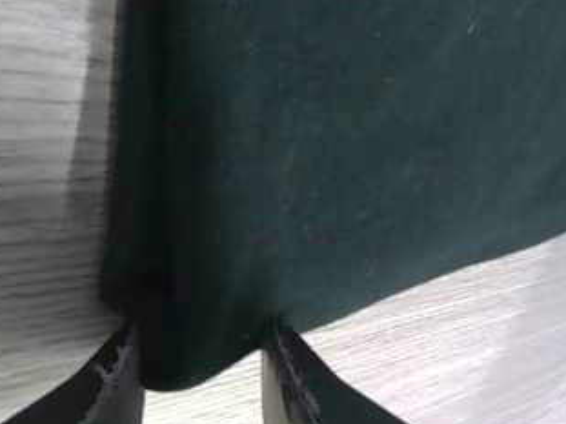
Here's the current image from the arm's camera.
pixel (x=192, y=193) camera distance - 5.2 inches
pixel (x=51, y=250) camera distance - 4.9 inches
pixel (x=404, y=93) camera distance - 6.5 inches
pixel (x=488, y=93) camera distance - 7.5 inches
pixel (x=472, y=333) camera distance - 10.8 inches
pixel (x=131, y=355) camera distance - 4.8 inches
